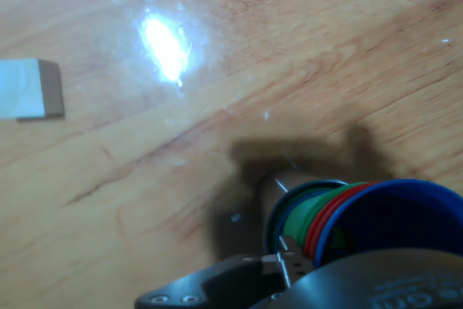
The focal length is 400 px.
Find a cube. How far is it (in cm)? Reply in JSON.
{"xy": [20, 80], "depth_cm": 34.4}
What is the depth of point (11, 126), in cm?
39.9
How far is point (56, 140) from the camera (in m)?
0.405
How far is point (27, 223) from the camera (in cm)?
41.5
